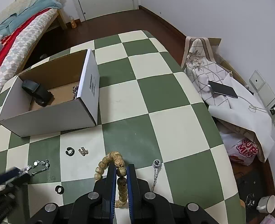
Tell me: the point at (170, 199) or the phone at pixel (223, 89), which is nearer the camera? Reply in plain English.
It looks like the point at (170, 199) is nearer.
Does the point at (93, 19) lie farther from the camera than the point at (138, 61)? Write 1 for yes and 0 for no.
1
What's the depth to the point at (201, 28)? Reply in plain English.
The camera is 0.802 m from the point at (201, 28).
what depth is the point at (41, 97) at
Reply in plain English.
0.223 m.
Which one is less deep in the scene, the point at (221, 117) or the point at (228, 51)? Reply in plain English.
I'd say the point at (221, 117).
